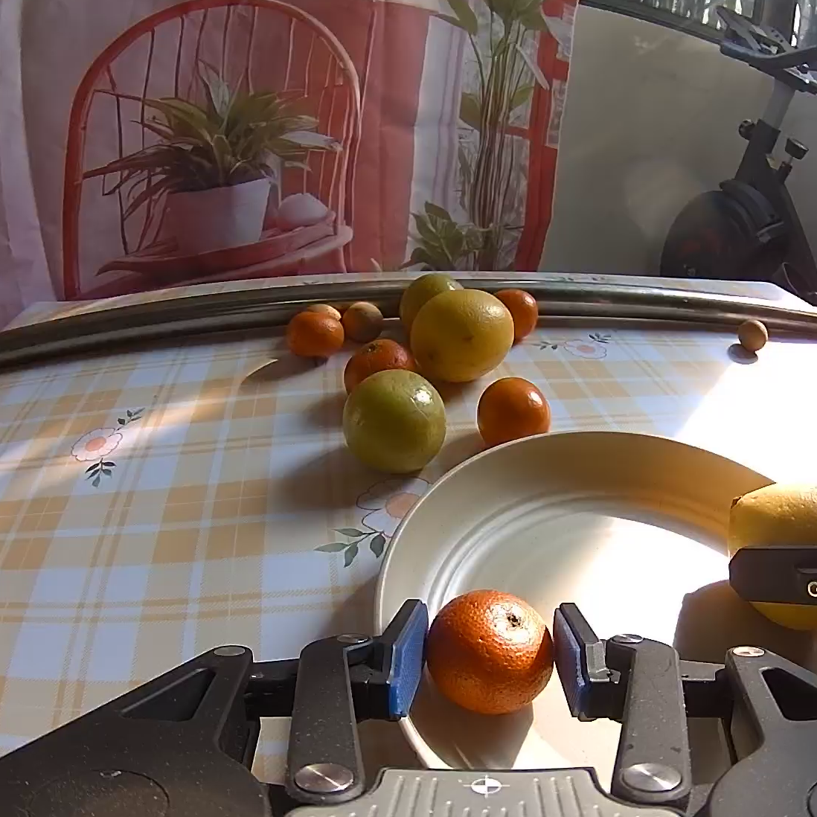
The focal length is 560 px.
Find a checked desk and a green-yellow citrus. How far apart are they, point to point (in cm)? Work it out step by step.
Checked desk: pixel (89, 515), depth ≈ 20.7 cm
Green-yellow citrus: pixel (394, 422), depth ≈ 23.1 cm
Difference in the image plane ≈ 14.8 cm
Depth difference = 23.1 - 20.7 = 2.4 cm
Straight-line distance = sqrt(difference in the image plane^2 + depth difference^2) = sqrt(14.8^2 + 2.4^2) = 15.0 cm
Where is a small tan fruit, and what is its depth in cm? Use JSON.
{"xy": [753, 332], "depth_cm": 41.5}
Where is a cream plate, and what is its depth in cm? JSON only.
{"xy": [469, 515], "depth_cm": 21.2}
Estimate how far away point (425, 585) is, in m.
0.185
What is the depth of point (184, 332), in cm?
34.4
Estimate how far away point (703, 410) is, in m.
0.335
